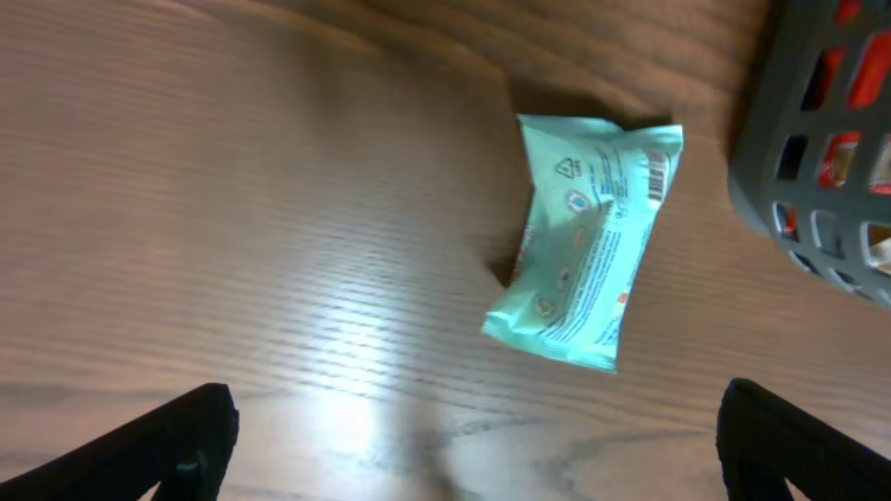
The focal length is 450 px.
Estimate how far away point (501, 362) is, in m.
0.256
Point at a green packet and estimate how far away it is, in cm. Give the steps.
Pixel: (604, 167)
Endpoints: (561, 359), (603, 120)
Size in pixels = sqrt((603 - 561)^2 + (359 - 120)^2) = 243 px
Physical size ≈ 11.4 cm
Distance from the camera = focal length * physical size / size in pixels = 450 * 11.4 / 243 = 21.1 cm
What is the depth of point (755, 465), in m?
0.079
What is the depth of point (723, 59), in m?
0.229
